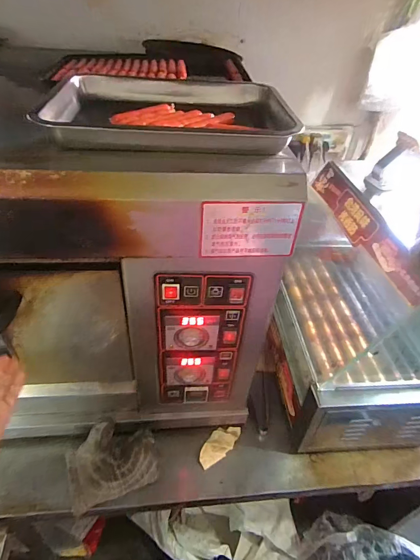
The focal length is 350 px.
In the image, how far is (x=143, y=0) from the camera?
1.06 metres

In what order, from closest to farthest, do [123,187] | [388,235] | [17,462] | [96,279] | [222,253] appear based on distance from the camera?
[123,187] → [222,253] → [96,279] → [388,235] → [17,462]

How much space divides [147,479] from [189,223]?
55.9 centimetres

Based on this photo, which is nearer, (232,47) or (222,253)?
(222,253)

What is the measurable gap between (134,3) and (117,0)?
50 mm

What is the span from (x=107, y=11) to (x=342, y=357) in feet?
4.04

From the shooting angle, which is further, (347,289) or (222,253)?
(347,289)

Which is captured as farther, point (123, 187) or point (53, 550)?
point (53, 550)

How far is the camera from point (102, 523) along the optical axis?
1090 millimetres

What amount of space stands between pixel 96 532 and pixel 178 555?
28.2 cm

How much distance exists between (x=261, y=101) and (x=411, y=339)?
2.078 feet

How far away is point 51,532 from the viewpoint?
1.01 metres

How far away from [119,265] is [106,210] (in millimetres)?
111

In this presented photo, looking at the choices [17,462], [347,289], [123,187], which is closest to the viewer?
[123,187]

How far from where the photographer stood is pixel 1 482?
73.5 cm

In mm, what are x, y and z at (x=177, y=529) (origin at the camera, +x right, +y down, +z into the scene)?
(-96, 731, 1011)

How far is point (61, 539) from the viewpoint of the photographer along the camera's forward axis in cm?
101.9

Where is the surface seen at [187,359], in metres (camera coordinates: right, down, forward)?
(-0.042, 0.148, 0.643)

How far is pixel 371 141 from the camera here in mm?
1269

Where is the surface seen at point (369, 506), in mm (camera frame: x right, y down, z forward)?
(512, 724, 1107)

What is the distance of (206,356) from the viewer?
0.64m

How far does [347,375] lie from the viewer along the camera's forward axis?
29.51 inches

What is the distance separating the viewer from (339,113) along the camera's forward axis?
50.11 inches
